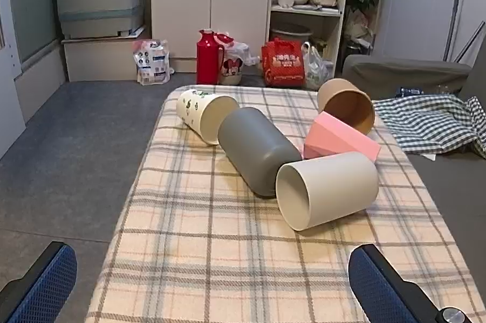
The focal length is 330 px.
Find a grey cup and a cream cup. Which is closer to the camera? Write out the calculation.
Grey cup: at (255, 149), depth ≈ 37.0 cm
Cream cup: at (326, 190), depth ≈ 31.2 cm
Compare the depths: 31.2 < 37.0
Closer to the camera: cream cup
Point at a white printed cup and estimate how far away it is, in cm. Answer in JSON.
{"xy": [205, 112], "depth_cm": 44.3}
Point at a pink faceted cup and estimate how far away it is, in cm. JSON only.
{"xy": [339, 139], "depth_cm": 40.3}
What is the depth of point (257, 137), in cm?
38.1
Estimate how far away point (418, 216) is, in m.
0.35
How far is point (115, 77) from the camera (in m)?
1.98
